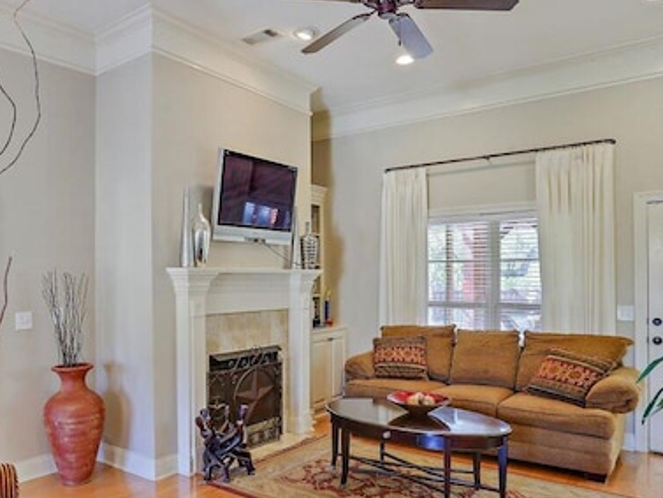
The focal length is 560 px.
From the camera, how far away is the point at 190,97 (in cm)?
430

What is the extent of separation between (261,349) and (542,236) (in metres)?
2.68

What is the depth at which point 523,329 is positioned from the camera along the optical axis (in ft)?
18.0

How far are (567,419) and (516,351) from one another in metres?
0.89

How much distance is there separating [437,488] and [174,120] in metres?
3.18

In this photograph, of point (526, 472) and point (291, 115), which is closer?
point (526, 472)

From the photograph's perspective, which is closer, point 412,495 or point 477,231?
point 412,495

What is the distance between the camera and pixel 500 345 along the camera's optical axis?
5065 millimetres

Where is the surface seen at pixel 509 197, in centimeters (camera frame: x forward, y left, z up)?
(559, -161, 46)

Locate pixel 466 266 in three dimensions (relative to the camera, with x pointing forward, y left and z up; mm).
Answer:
(5778, -1291, -186)

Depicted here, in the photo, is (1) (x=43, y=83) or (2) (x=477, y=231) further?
(2) (x=477, y=231)

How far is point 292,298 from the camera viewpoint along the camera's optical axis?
5.16 m

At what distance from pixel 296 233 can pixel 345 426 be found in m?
2.07

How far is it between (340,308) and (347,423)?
287 centimetres

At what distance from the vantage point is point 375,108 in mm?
6273

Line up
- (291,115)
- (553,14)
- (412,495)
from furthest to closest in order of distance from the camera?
(291,115) > (553,14) > (412,495)

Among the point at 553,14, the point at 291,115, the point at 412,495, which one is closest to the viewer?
the point at 412,495

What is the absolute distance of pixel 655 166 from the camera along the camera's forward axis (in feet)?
16.6

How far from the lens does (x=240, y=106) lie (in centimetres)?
479

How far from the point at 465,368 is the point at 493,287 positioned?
3.18 ft

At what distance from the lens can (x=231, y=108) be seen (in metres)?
4.70

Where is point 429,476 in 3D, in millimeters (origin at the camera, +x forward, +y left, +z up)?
(3995, -675, -1595)

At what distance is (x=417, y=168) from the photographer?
598 centimetres
